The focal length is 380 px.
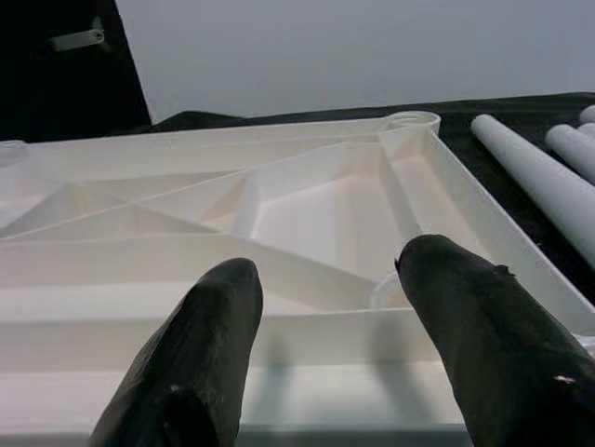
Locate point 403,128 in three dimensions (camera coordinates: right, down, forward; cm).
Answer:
(9.1, -8.6, 35.2)

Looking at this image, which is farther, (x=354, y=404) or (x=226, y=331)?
(x=354, y=404)

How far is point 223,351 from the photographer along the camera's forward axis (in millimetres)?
69

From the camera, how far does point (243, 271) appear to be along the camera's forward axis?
0.304 ft

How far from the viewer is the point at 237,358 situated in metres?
0.08

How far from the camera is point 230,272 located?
0.288 feet

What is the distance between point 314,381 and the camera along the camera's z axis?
0.501 ft

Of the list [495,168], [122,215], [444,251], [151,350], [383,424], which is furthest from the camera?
[495,168]

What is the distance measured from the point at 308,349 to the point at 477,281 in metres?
0.10

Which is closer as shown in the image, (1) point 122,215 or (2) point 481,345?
(2) point 481,345

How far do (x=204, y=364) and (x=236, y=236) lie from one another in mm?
142

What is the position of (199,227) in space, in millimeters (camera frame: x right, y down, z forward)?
(-62, 3, 224)

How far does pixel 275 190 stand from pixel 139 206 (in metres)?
0.11

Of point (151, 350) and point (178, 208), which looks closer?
point (151, 350)

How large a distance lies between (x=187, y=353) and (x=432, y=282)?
5.4cm

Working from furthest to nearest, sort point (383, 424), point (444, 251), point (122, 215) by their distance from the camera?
point (122, 215) → point (383, 424) → point (444, 251)

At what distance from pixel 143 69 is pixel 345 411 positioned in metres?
0.79

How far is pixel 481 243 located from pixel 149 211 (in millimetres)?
217

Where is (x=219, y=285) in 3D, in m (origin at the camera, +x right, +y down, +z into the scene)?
(-0.018, 0.013, 0.079)

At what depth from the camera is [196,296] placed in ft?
0.24

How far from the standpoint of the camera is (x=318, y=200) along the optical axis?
31.1 cm

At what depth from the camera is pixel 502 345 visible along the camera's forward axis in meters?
0.06

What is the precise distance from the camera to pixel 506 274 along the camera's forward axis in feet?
0.25
